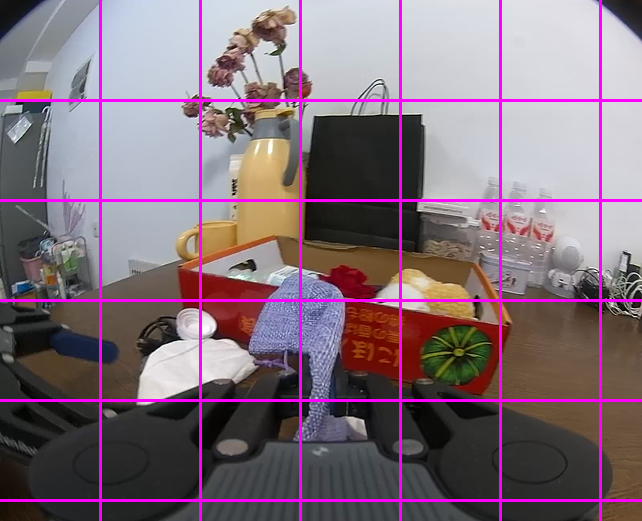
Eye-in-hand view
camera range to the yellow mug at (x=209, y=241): 57 cm.
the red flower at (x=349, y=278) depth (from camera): 29 cm.
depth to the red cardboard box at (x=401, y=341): 23 cm.
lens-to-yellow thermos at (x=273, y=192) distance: 53 cm.
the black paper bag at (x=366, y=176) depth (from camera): 59 cm.
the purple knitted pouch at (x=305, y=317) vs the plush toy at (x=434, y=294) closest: The purple knitted pouch.
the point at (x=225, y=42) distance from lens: 72 cm.
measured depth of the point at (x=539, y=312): 42 cm.
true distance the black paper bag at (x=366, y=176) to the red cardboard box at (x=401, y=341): 45 cm.
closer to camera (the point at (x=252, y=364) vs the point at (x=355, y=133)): The point at (x=252, y=364).
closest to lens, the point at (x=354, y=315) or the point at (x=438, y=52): The point at (x=354, y=315).
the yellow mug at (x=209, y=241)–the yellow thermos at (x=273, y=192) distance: 17 cm.
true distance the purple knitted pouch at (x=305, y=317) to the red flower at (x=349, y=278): 14 cm.
